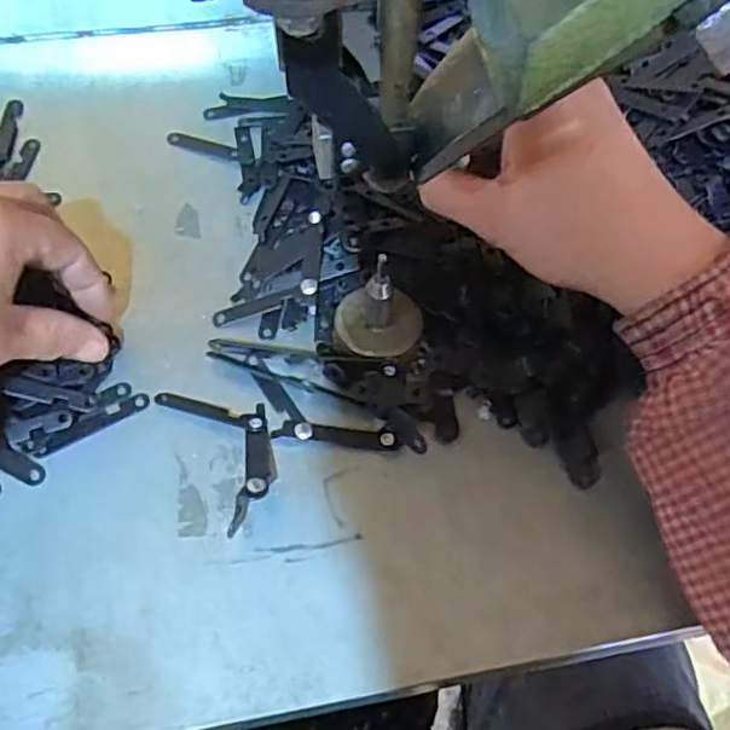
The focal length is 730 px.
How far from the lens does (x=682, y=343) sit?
10.21 inches

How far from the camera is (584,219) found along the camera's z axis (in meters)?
0.272

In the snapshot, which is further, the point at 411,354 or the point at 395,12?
the point at 411,354

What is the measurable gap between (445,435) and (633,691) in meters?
0.249

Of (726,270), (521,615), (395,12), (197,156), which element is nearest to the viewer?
(395,12)

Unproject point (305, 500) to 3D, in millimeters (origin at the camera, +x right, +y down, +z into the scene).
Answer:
(-25, 57, 308)

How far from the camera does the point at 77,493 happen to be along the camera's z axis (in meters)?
0.307

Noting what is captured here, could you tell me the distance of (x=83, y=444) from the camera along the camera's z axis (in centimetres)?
31.7

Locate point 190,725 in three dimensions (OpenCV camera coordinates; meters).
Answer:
(-0.063, 0.130, 0.264)

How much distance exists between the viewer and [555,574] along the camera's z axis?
0.293 meters

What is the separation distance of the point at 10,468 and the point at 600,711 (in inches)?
14.26

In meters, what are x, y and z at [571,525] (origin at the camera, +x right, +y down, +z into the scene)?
(0.086, 0.067, 0.304)

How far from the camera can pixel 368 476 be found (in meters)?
0.313

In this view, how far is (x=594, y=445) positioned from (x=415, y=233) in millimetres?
132

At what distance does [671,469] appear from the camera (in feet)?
0.888

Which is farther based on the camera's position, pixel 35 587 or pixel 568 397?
pixel 568 397

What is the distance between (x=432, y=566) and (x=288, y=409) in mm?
93

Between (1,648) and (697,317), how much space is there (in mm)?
281

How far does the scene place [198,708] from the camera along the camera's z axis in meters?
0.266

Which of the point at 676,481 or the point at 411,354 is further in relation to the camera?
the point at 411,354

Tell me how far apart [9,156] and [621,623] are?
38.0 centimetres

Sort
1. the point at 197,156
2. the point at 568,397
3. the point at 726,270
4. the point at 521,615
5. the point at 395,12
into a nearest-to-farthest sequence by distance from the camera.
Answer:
the point at 395,12, the point at 726,270, the point at 521,615, the point at 568,397, the point at 197,156

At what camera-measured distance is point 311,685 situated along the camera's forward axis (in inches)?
10.68
